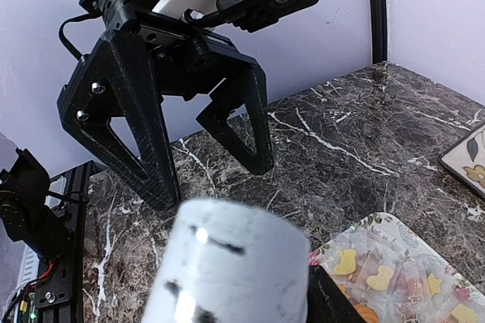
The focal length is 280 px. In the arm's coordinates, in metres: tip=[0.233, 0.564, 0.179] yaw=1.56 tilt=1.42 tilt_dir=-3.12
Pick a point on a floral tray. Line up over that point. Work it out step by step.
Floral tray: pixel (398, 282)
Where the gripper would land: below the picture
Error right in the picture ≈ 0.109 m
Error up in the picture ≈ 0.050 m
Picture right, in the arm's axes = (cos(yaw), sin(yaw)) = (cos(1.56), sin(1.56)) = (0.011, 1.000)
Picture up, in the arm's axes = (-sin(yaw), cos(yaw)) = (-1.000, 0.011)
Move = error right × picture right + error up × picture up = 0.109 × (0.011, 1.000) + 0.050 × (-1.000, 0.011) = (-0.049, 0.110) m
New position = tip + move = (0.233, 0.564) + (-0.049, 0.110) = (0.184, 0.674) m
Length of the move = √((-0.049)² + 0.110²) = 0.120 m
Lined up before moving (within 0.02 m)? 0.120 ≥ 0.02, so no
